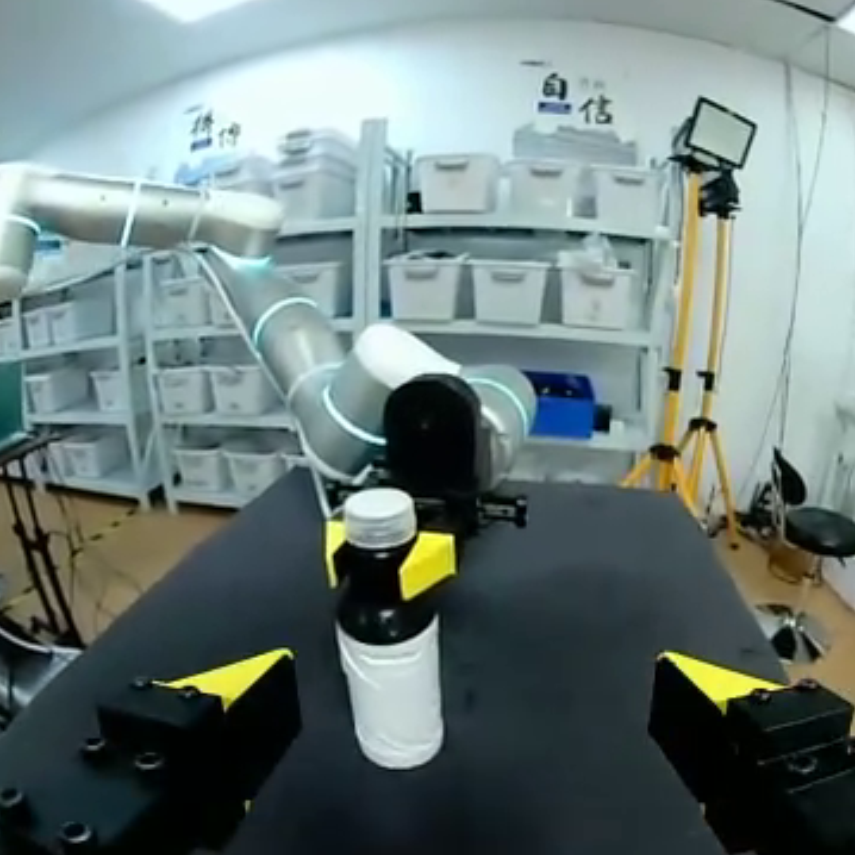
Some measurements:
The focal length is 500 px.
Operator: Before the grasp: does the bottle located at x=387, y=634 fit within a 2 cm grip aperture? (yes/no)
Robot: No.
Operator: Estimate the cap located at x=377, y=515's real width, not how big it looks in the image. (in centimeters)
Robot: 3.9 cm.
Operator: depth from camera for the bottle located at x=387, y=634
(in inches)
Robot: 10.8 in.
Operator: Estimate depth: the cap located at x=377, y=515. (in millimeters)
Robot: 264 mm.
